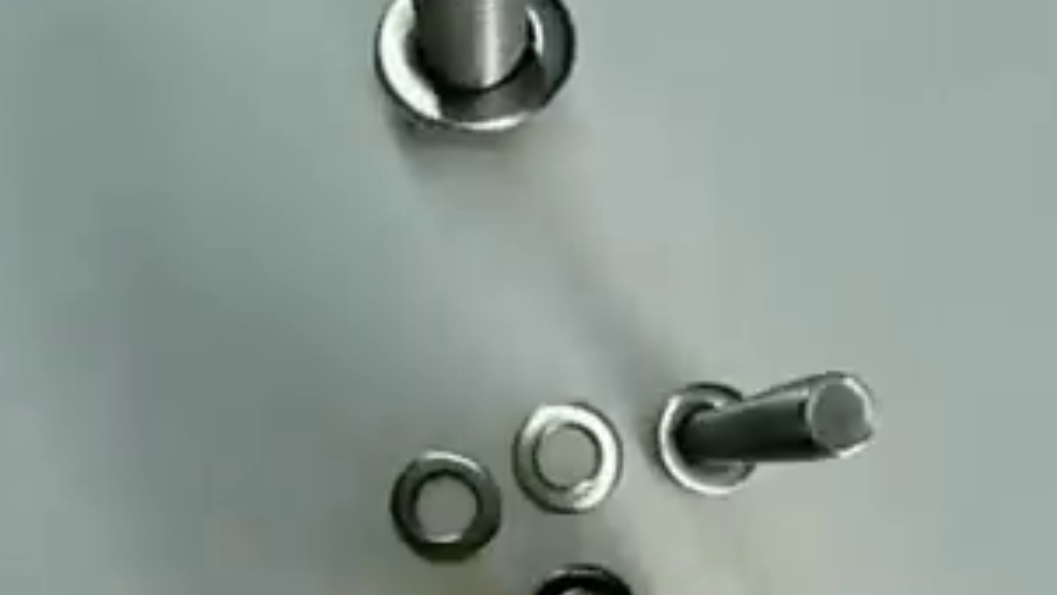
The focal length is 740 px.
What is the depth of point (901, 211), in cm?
14.9
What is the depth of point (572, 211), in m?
0.144
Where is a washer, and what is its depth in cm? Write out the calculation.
Position in the image: (565, 498)
Edge pixels: (512, 458), (621, 458)
Size in pixels = 621 - 512 = 109 px
Physical size ≈ 2.0 cm
Distance from the camera = focal length * physical size / size in pixels = 740 * 2.0 / 109 = 13.6 cm
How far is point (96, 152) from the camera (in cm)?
14.2
